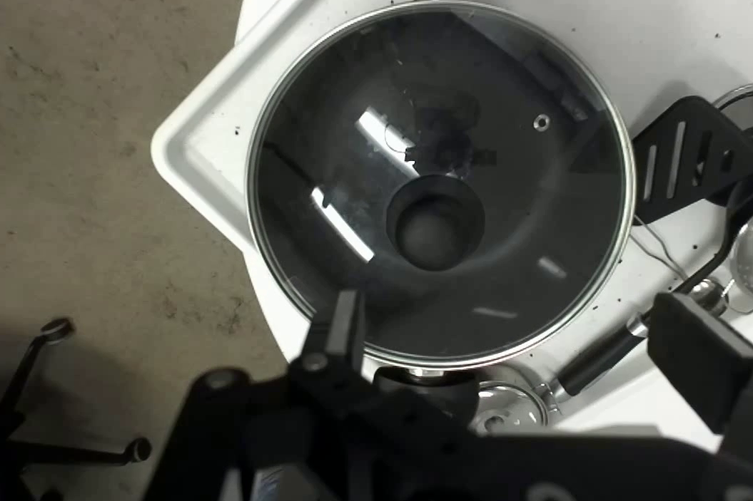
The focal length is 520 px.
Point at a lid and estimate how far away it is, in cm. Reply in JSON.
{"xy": [442, 194], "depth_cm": 29.3}
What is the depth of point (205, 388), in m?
0.105
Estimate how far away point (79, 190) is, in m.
1.262
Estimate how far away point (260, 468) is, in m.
0.114
